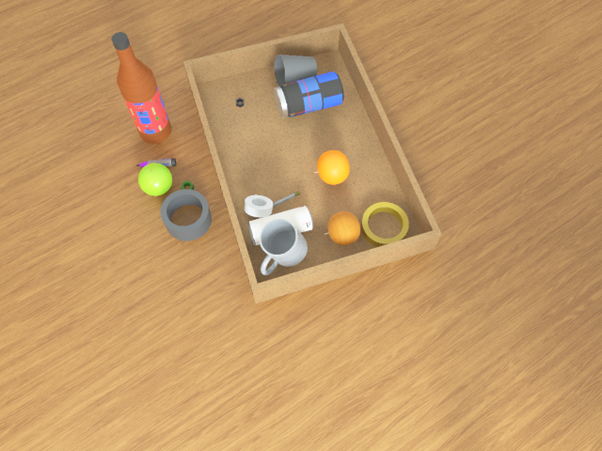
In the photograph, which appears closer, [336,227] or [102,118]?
[336,227]

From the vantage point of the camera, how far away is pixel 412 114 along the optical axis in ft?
4.61

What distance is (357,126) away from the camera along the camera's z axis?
1385 mm

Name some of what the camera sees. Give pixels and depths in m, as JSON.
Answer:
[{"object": "bottle", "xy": [140, 93], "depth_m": 1.206}, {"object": "mug", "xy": [280, 242], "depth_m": 1.211}]

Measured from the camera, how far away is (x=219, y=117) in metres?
1.40

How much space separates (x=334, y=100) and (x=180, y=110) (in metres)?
0.37

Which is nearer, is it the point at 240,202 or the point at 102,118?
the point at 240,202

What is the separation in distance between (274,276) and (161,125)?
1.426 ft

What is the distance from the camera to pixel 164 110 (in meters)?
1.31

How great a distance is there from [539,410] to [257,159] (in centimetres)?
79.0

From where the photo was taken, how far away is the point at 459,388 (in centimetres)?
112.4

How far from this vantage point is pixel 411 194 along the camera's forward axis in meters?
1.25

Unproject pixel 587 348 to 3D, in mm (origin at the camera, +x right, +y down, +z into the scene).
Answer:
(574, 246, 1157)

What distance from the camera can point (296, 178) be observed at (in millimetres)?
1323

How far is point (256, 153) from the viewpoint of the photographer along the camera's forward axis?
135.2 cm

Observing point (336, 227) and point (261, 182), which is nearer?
point (336, 227)

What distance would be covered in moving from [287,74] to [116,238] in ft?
1.75

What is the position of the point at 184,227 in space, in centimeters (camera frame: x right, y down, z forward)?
(-24.2, 0.5, 122.0)
